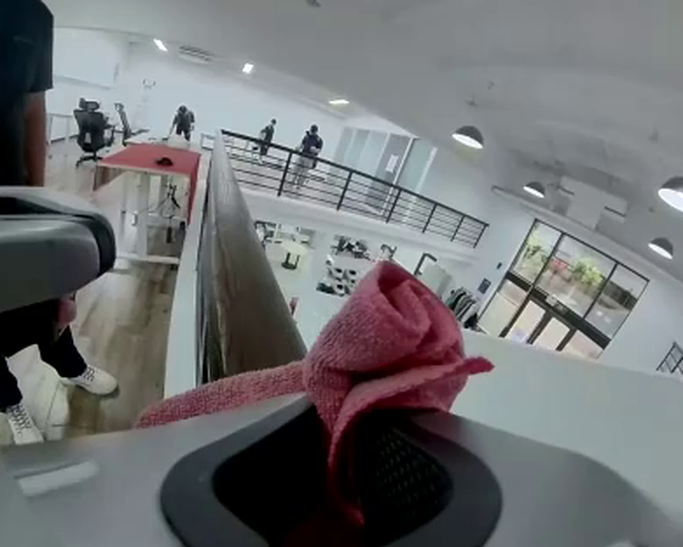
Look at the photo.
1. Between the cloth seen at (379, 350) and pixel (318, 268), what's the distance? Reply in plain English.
Approximately 499 cm.
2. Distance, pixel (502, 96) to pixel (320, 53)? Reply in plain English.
Straight line: 292 cm.
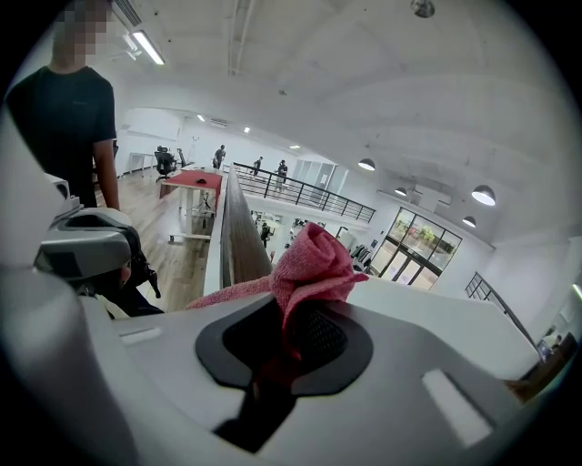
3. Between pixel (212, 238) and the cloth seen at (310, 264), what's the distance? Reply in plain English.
Approximately 173 cm.
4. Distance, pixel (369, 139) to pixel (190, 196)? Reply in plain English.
Straight line: 475 cm.
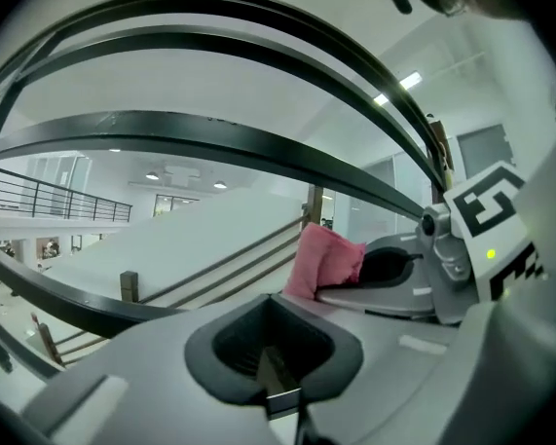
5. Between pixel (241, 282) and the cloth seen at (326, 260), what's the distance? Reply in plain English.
Approximately 144 cm.
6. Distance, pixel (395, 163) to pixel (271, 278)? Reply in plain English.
Straight line: 298 cm.
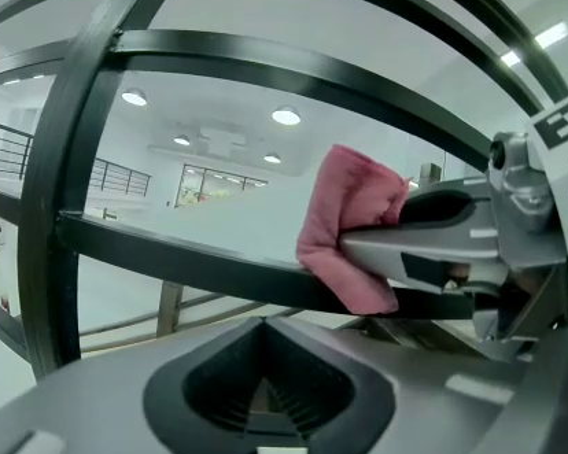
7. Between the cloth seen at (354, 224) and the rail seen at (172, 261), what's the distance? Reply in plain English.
Approximately 13 cm.
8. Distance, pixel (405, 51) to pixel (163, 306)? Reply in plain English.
Straight line: 340 cm.
